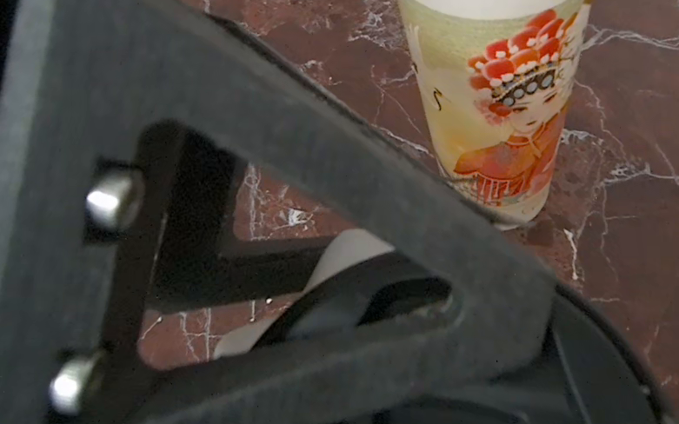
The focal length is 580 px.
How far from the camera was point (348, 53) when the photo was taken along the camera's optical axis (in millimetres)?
406

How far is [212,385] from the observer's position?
0.283ft

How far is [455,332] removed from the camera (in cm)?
8.9

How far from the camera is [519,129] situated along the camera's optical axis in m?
0.237

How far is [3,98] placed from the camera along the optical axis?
2.66 inches

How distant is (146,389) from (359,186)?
3.8cm

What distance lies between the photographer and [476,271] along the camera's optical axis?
0.088 m

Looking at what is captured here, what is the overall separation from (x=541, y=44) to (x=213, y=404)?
0.160m

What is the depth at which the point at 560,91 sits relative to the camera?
0.227 meters

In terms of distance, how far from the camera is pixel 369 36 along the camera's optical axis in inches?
16.15

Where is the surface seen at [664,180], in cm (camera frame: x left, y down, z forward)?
(-18.3, -1.6, 30.5)

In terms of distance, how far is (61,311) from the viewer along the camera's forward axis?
75 millimetres

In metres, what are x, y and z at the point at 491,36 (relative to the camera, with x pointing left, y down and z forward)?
(-0.053, -0.056, 0.191)

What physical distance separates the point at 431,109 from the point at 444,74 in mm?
35

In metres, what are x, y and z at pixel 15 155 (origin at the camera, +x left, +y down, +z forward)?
(0.033, -0.006, 0.068)

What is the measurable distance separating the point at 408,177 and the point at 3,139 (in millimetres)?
47
